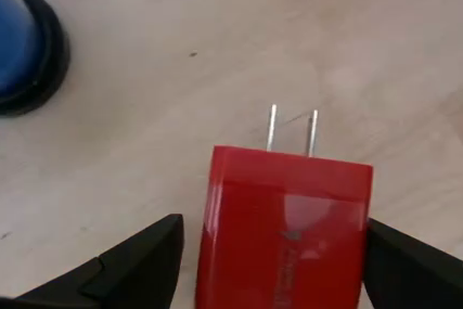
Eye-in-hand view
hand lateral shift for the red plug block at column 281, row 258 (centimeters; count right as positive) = 0.2
